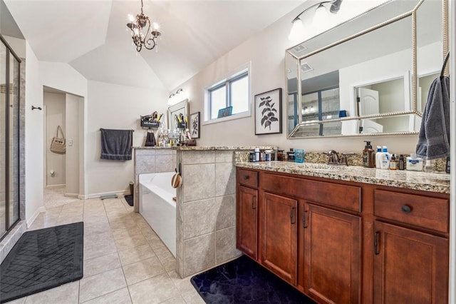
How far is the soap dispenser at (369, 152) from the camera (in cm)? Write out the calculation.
Endpoints: (368, 141), (368, 167)
True size ≈ 19.6 cm
Size in pixels = 167 − 141 = 26 px
Focal length ≈ 200 px
Depth = focal length × true size / size in pixels = 200 × 19.6 / 26 = 150.8 cm
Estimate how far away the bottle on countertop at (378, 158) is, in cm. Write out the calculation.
Endpoints: (378, 145), (378, 168)
True size ≈ 16.3 cm
Size in pixels = 168 − 145 = 23 px
Depth = focal length × true size / size in pixels = 200 × 16.3 / 23 = 141.7 cm
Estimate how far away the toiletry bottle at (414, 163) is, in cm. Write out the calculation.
Endpoints: (414, 153), (414, 170)
True size ≈ 11.4 cm
Size in pixels = 170 − 153 = 17 px
Depth = focal length × true size / size in pixels = 200 × 11.4 / 17 = 134.1 cm
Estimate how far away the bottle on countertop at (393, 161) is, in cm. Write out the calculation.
Endpoints: (393, 153), (393, 169)
True size ≈ 11.0 cm
Size in pixels = 169 − 153 = 16 px
Depth = focal length × true size / size in pixels = 200 × 11.0 / 16 = 137.5 cm
